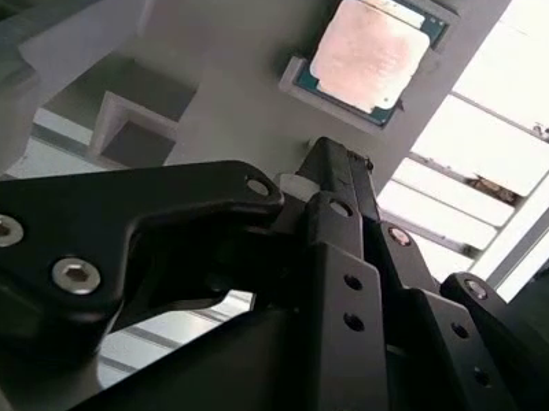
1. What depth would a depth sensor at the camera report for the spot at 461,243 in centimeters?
Approximately 30.9 cm.
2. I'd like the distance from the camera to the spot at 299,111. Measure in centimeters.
Roughly 26.8 cm.
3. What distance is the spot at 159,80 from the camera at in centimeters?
Estimated at 26.6 cm.
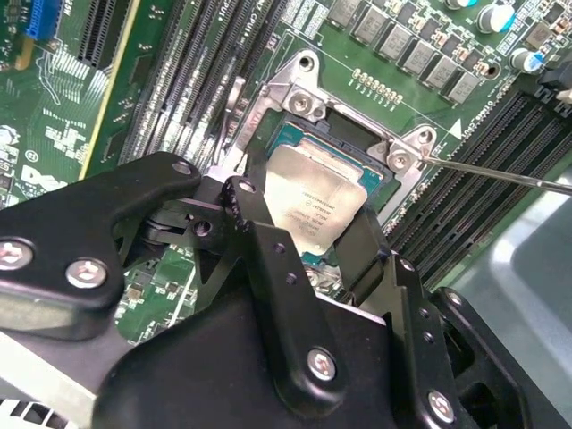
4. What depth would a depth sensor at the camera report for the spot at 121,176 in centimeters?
Approximately 9.2 cm.
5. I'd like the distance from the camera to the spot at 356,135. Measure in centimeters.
Roughly 14.3 cm.
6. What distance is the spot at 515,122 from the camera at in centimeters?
Estimated at 14.1 cm.
